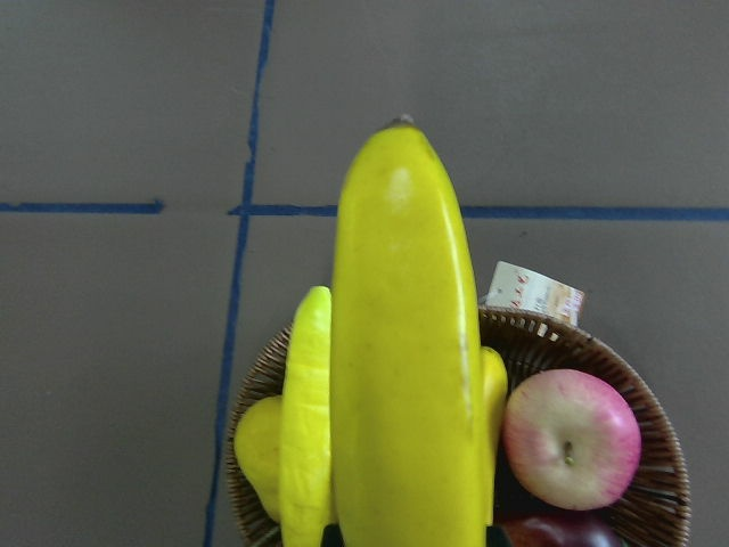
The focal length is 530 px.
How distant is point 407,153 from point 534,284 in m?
0.273

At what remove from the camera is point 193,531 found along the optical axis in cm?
44.3

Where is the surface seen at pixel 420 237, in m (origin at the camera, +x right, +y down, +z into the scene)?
(0.013, -0.008, 0.127)

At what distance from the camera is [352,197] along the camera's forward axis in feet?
0.454

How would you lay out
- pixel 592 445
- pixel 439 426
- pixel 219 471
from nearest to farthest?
pixel 439 426 < pixel 592 445 < pixel 219 471

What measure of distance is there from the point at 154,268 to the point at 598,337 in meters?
0.388

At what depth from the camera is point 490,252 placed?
0.421 metres

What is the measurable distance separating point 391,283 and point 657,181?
0.356m

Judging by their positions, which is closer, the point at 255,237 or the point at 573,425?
the point at 573,425

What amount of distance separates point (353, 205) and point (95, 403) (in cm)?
45.0

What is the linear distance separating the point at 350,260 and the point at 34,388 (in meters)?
0.500

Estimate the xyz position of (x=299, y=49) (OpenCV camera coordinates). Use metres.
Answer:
(-0.063, -0.209, 0.495)

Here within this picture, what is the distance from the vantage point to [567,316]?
393mm

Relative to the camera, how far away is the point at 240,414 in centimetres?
40.6

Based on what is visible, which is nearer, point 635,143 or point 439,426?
point 439,426

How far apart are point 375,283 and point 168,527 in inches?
16.70

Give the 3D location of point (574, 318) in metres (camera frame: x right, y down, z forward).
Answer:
(0.156, 0.035, 0.395)

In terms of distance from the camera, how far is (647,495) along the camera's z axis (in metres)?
0.342

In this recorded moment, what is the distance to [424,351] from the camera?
12.0cm

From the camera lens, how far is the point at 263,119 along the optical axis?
0.492m

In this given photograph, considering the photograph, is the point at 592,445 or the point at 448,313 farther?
the point at 592,445

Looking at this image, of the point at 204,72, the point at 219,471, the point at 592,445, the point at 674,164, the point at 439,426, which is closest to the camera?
the point at 439,426

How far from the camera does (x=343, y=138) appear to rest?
469 millimetres
